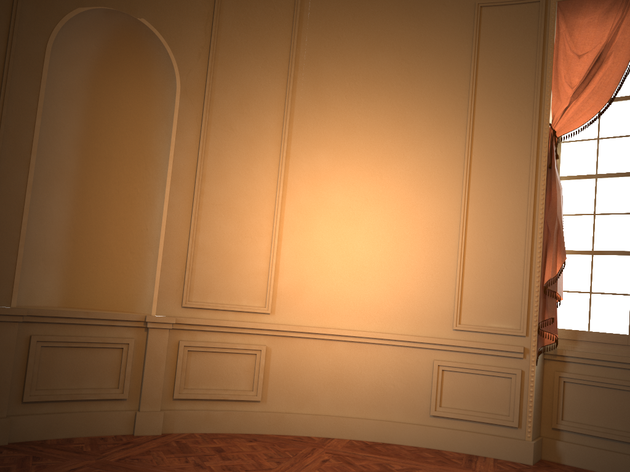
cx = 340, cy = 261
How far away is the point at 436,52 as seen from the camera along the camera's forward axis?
15.5 ft

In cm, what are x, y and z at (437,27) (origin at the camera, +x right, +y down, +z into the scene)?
(85, -203, 474)

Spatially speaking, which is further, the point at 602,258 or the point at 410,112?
the point at 410,112

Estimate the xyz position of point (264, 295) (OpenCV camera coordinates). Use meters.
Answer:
(-0.62, 0.29, 4.50)

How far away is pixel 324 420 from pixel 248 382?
69 cm

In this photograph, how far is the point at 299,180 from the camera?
4613mm

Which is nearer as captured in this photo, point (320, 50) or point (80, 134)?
point (80, 134)

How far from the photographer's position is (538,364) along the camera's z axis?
14.2 feet

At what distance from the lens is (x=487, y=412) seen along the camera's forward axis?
4345mm

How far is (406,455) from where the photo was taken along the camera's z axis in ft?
13.5

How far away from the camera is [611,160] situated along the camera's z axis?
4.35 m

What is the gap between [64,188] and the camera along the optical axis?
4229mm

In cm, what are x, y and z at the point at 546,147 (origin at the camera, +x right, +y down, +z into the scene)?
(166, -92, 439)

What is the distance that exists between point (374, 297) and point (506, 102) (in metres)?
1.96

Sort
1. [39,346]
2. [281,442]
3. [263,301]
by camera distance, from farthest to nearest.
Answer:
1. [263,301]
2. [281,442]
3. [39,346]

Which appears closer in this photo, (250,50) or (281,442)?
(281,442)

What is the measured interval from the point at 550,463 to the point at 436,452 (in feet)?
2.90

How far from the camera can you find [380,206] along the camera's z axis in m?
4.65

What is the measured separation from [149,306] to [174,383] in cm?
63

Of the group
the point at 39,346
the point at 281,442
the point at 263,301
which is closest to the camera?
the point at 39,346

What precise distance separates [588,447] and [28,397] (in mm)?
4061

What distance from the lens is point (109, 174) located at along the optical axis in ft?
14.6

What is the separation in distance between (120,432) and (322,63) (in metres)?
3.39
